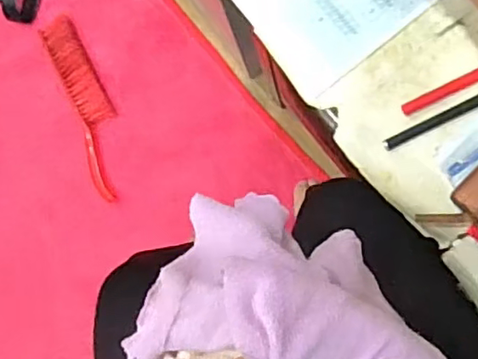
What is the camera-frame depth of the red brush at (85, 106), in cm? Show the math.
Edge pixels: (51, 21), (116, 201)
Actual size across the view ~ 33.7 cm
Size in pixels = sqrt((116 - 51)**2 + (201 - 21)**2) = 191 px
Focal length ~ 600 px
Distance = focal length * actual size / size in pixels = 600 * 33.7 / 191 = 105.9 cm
